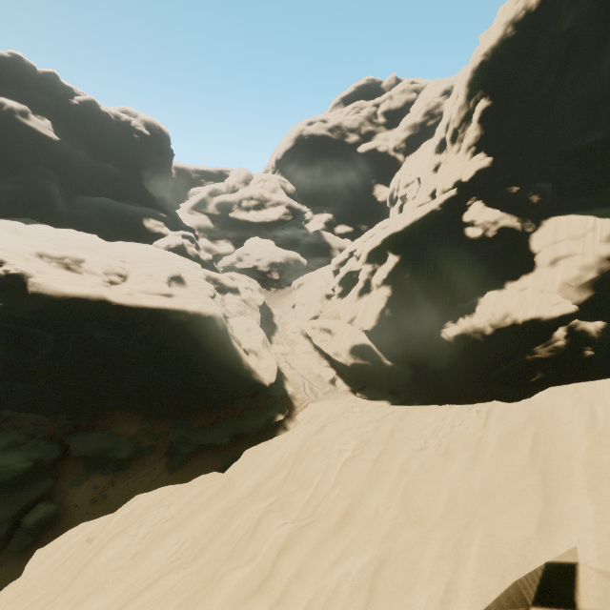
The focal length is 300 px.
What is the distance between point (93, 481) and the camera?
71.5 feet

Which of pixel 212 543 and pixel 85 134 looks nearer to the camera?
pixel 212 543

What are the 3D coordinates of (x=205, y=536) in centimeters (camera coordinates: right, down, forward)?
(-292, 678, 895)

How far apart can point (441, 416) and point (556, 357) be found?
18021mm

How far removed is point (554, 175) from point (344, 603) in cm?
4035

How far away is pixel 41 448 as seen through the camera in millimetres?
23062

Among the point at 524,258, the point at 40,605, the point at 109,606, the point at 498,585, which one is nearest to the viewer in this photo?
the point at 498,585

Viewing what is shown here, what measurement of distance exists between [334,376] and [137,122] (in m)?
69.3

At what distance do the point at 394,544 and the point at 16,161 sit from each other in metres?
63.4

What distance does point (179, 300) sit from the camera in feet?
88.5

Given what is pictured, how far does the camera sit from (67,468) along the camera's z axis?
2281cm

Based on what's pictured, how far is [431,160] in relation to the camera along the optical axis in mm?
41406

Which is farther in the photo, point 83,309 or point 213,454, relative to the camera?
point 213,454

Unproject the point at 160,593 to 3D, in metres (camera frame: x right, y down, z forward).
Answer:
(-3.55, 7.10, 7.51)

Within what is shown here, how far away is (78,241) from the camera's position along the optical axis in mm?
35031

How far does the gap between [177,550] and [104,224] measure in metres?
52.4

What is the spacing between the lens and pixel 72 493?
2128 cm

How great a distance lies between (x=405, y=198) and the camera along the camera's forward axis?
54406mm

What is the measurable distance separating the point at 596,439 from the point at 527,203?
3036 centimetres

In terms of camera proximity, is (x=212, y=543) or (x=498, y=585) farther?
(x=212, y=543)

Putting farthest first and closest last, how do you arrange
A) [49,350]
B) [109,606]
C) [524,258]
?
[524,258], [49,350], [109,606]

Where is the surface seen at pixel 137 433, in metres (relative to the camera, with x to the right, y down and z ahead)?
(-13.22, 10.13, 24.11)

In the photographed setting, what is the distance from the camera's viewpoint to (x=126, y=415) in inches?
999
